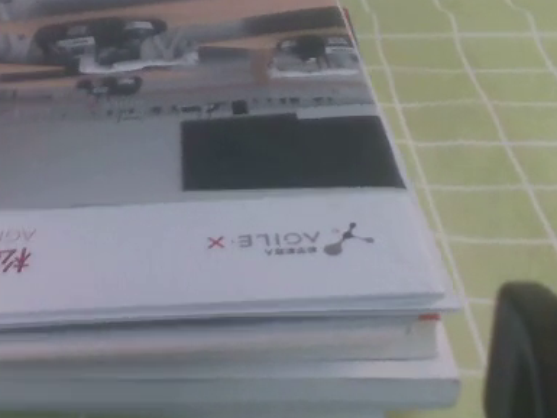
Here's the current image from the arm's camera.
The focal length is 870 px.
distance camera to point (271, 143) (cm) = 32.7
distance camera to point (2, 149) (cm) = 32.3
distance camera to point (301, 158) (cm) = 31.9
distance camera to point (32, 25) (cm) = 41.3
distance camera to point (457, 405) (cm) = 31.1
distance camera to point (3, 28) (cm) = 41.2
